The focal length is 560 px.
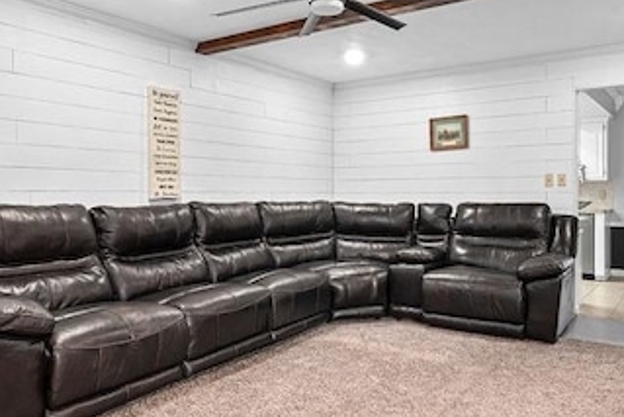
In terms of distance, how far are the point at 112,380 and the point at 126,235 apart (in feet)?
4.12

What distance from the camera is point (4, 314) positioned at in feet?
7.51

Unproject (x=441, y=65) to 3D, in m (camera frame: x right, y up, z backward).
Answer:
(1.32, 1.46, -5.75)

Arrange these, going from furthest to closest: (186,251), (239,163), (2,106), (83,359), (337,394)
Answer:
1. (239,163)
2. (186,251)
3. (2,106)
4. (337,394)
5. (83,359)

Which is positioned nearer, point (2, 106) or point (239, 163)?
point (2, 106)

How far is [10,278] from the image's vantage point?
3.13 meters

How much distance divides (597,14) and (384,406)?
3292 mm

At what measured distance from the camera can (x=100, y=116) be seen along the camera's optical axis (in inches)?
165

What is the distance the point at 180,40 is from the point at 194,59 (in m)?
0.22

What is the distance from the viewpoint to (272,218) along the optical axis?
16.6 ft

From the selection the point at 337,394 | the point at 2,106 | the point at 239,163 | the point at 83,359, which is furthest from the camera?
the point at 239,163

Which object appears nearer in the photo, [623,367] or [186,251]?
[623,367]

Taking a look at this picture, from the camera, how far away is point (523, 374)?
11.0 ft

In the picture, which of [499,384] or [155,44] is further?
[155,44]

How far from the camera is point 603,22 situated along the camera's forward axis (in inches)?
171

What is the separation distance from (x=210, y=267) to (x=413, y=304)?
68.0 inches

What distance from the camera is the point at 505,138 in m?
5.50

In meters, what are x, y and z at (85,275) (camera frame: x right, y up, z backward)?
(-1.41, -0.42, -3.47)

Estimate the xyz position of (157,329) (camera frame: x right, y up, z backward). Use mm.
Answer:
(-810, -637, -2920)

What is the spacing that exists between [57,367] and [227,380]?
1043 millimetres

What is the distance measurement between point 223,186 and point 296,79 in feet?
5.40

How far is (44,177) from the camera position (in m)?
3.83

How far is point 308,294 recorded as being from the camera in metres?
4.23
